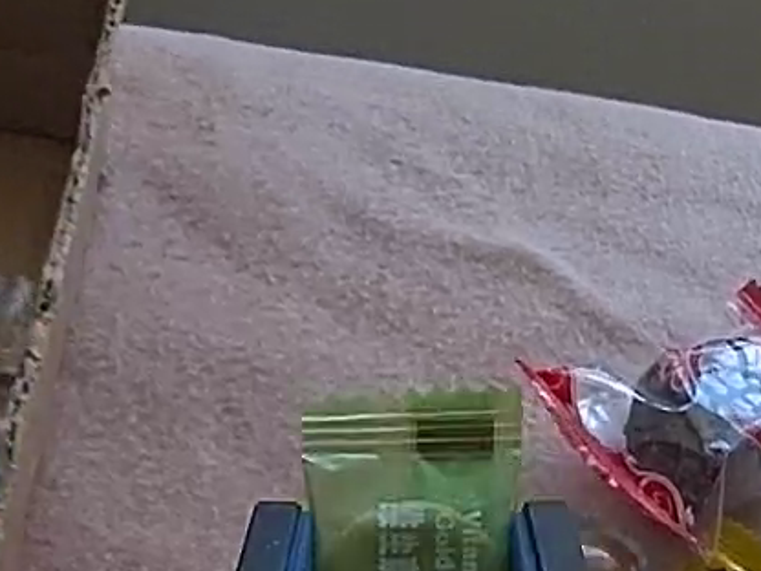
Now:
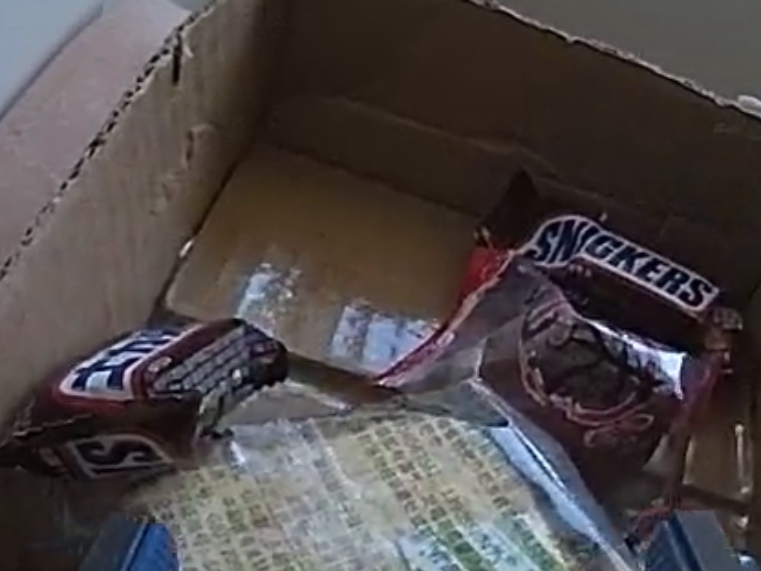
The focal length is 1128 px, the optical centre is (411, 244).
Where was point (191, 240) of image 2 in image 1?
out of view
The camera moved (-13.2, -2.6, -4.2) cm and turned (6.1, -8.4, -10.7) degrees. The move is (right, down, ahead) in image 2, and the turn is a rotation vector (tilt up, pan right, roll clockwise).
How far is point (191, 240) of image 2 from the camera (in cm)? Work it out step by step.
Match in image 1: out of view, so can't triangulate
Estimated depth ~ 28.0 cm
